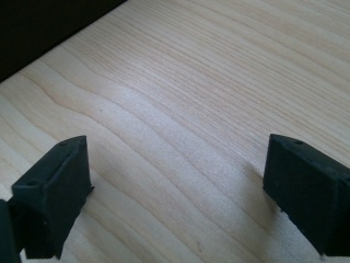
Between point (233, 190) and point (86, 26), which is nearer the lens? point (233, 190)
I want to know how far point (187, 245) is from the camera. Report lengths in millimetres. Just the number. 91
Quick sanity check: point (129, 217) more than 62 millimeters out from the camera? yes
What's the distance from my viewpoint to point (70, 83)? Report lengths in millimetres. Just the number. 126
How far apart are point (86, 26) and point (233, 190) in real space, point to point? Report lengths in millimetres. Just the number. 132
